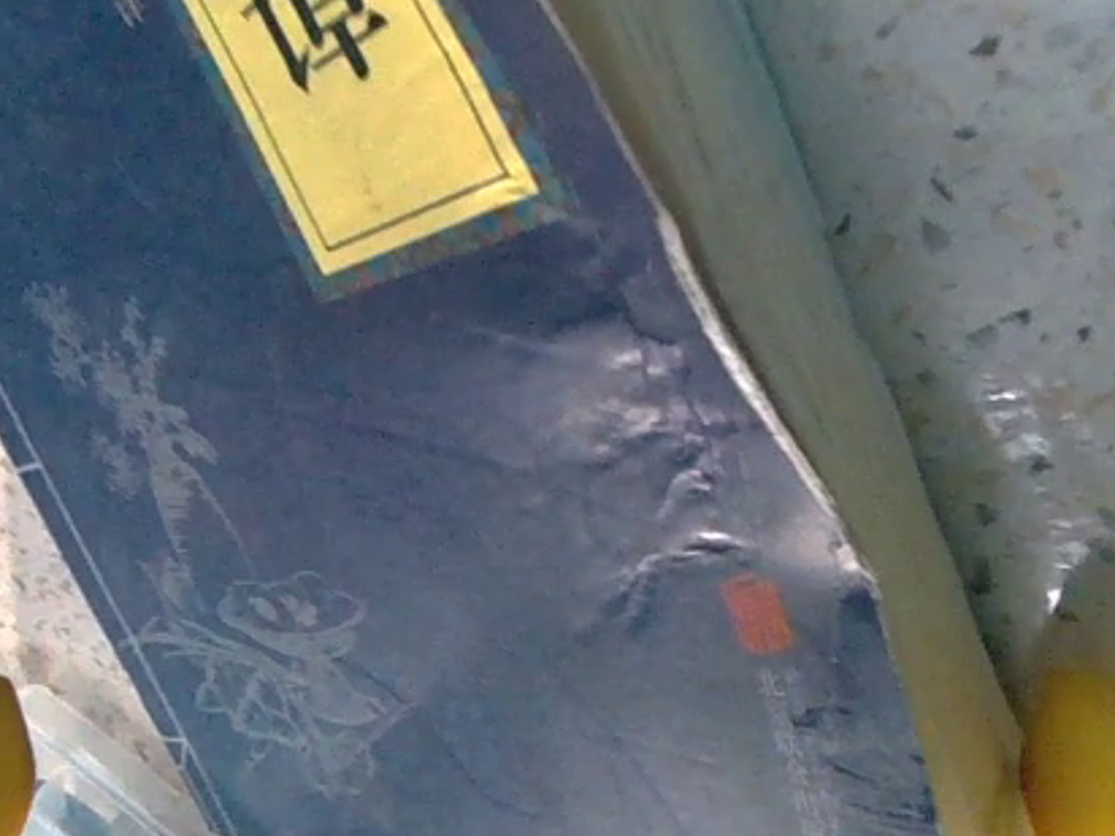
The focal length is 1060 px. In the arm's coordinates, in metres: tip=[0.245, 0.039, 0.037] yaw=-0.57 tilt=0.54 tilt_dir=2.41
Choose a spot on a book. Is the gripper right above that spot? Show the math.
Book: pixel (453, 431)
Spot straight below the gripper: (591, 645)
Error right in the image ≈ -0.015 m
Error up in the image ≈ 0.020 m
Image right, in the arm's axes = (cos(yaw), sin(yaw)) = (cos(-0.57), sin(-0.57)) = (0.842, -0.540)
Image up, in the arm's axes = (-sin(yaw), cos(yaw)) = (0.540, 0.842)
Move = error right × image right + error up × image up = -0.015 × (0.842, -0.540) + 0.020 × (0.540, 0.842) = (-0.002, 0.025) m
Goal = tip + move = (0.245, 0.039) + (-0.002, 0.025) = (0.243, 0.064) m
Length of the move = √((-0.002)² + 0.025²) = 0.025 m
Lined up (within 0.02 m)? 0.025 ≥ 0.02, so no
